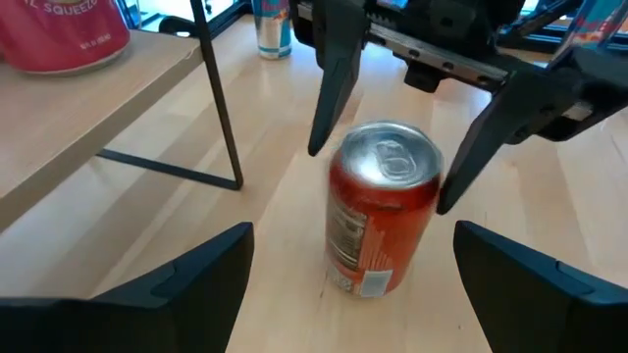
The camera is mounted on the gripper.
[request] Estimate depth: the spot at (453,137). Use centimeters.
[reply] 37.6
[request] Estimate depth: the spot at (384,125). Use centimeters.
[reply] 17.7
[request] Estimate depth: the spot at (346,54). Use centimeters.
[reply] 16.5
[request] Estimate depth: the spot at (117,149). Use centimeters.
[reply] 35.6
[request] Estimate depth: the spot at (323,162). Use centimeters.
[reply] 34.4
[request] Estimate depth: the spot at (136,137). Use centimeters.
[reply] 37.0
